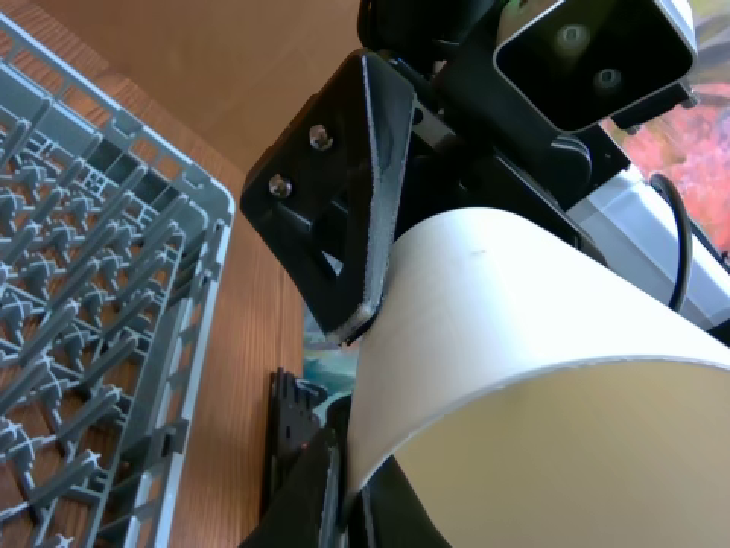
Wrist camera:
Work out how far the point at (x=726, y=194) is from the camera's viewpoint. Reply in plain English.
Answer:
In camera coordinates, the point at (x=726, y=194) has a depth of 1.060 metres.
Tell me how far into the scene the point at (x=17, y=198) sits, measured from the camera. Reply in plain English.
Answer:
The point at (x=17, y=198) is at a depth of 0.442 metres.
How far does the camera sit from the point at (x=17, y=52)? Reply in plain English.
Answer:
The point at (x=17, y=52) lies at roughly 0.476 metres from the camera.
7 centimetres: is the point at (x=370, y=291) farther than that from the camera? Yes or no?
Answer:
yes
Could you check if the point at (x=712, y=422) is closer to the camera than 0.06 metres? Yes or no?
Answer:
no
